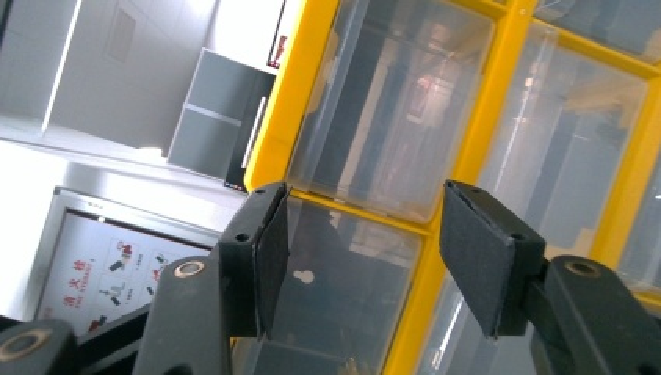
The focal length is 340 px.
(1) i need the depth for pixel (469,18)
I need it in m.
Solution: 0.174 metres
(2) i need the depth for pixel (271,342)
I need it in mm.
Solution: 178 millimetres
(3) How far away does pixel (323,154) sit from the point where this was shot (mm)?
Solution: 171 millimetres
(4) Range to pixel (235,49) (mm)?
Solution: 3268 millimetres
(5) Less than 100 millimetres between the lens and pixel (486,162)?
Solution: no
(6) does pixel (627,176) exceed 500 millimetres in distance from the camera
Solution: no
